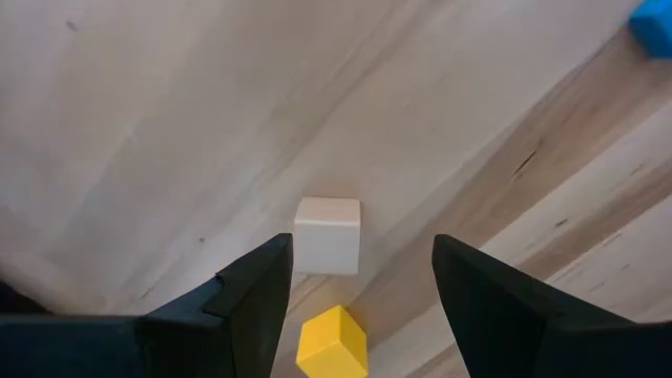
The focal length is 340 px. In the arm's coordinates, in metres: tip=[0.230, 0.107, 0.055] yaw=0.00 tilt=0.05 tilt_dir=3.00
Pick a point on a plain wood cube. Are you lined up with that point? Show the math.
Plain wood cube: at (327, 236)
Where the gripper would land: (365, 183)
Offset right in the picture ≈ -0.018 m
Offset up in the picture ≈ -0.018 m
Picture right, in the arm's axes = (cos(yaw), sin(yaw)) = (cos(0.00), sin(0.00)) = (1.000, 0.000)
Picture up, in the arm's axes = (-sin(yaw), cos(yaw)) = (0.000, 1.000)
Move = offset right · picture right + offset up · picture up = -0.018 · (1.000, 0.000) + (-0.018) · (0.000, 1.000) = (-0.018, -0.018) m
Target = tip + move = (0.230, 0.107) + (-0.018, -0.018) = (0.212, 0.089) m
Length of the move = √((-0.018)² + (-0.018)²) = 0.025 m
Lined up (within 0.02 m)? 0.025 ≥ 0.02, so no
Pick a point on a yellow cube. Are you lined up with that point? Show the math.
Yellow cube: at (333, 341)
Where the gripper would land: (365, 183)
Offset right in the picture ≈ -0.016 m
Offset up in the picture ≈ -0.080 m
Picture right, in the arm's axes = (cos(yaw), sin(yaw)) = (cos(0.00), sin(0.00)) = (1.000, 0.000)
Picture up, in the arm's axes = (-sin(yaw), cos(yaw)) = (0.000, 1.000)
Move = offset right · picture right + offset up · picture up = -0.016 · (1.000, 0.000) + (-0.080) · (0.000, 1.000) = (-0.016, -0.080) m
Target = tip + move = (0.230, 0.107) + (-0.016, -0.080) = (0.214, 0.027) m
Length of the move = √((-0.016)² + (-0.080)²) = 0.082 m
Lined up (within 0.02 m)? 0.082 ≥ 0.02, so no
